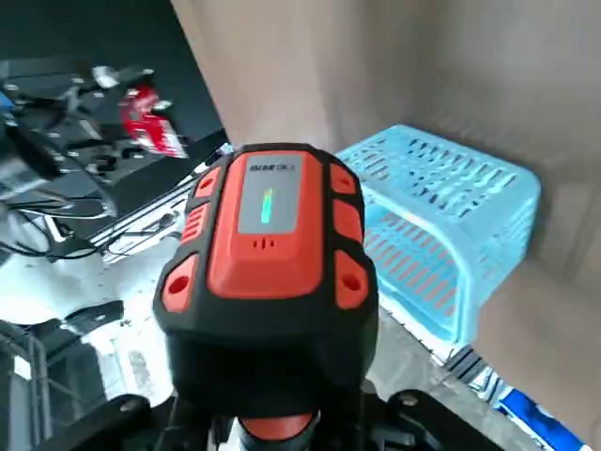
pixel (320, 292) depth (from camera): 100 mm.
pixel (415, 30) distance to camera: 480 mm.
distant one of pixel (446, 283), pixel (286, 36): Pixel (286, 36).
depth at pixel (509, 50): 391 mm.
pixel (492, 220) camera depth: 405 mm.
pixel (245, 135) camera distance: 1374 mm.
